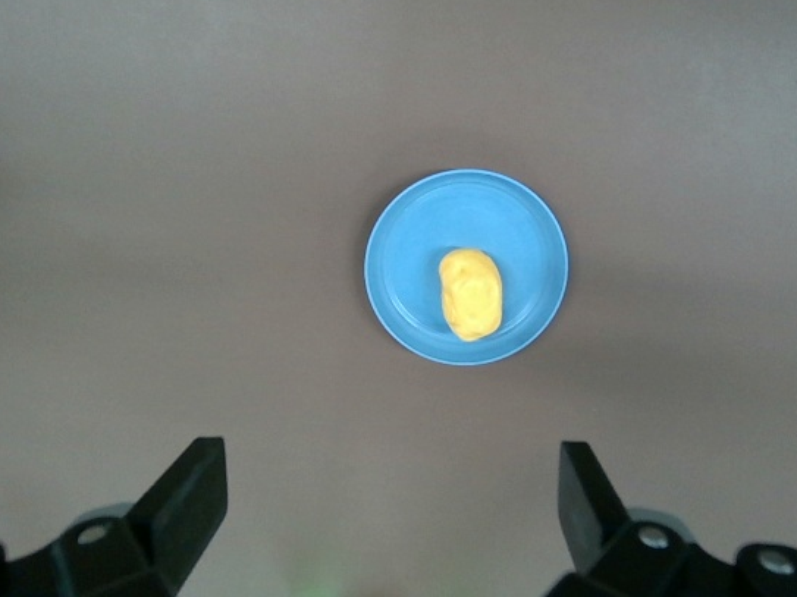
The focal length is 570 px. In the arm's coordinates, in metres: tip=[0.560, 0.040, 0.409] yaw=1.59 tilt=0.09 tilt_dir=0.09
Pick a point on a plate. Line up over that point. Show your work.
Plate: pixel (402, 236)
Going straight down, the gripper lands at: (417, 225)
Offset right in the picture ~ -0.014 m
Offset up in the picture ~ -0.012 m
Picture right, in the arm's axes = (cos(yaw), sin(yaw)) = (cos(1.59), sin(1.59)) = (-0.019, 1.000)
Picture up, in the arm's axes = (-sin(yaw), cos(yaw)) = (-1.000, -0.019)
Move = offset right * picture right + offset up * picture up = -0.014 * (-0.019, 1.000) + (-0.012) * (-1.000, -0.019) = (0.012, -0.014) m
Target = tip + move = (0.560, 0.040) + (0.012, -0.014) = (0.572, 0.026) m
Length of the move = sqrt(0.012**2 + (-0.014)**2) = 0.018 m
Lined up before moving (within 0.02 m)? 0.018 < 0.02, so yes
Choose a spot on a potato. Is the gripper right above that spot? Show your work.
Potato: pixel (470, 292)
Going straight down, the gripper lands at: (417, 225)
Offset right in the picture ~ 0.049 m
Offset up in the picture ~ -0.058 m
Picture right, in the arm's axes = (cos(yaw), sin(yaw)) = (cos(1.59), sin(1.59)) = (-0.019, 1.000)
Picture up, in the arm's axes = (-sin(yaw), cos(yaw)) = (-1.000, -0.019)
Move = offset right * picture right + offset up * picture up = 0.049 * (-0.019, 1.000) + (-0.058) * (-1.000, -0.019) = (0.057, 0.050) m
Target = tip + move = (0.560, 0.040) + (0.057, 0.050) = (0.617, 0.090) m
Length of the move = sqrt(0.057**2 + 0.050**2) = 0.076 m
Lined up (within 0.02 m)? 0.076 >= 0.02, so no
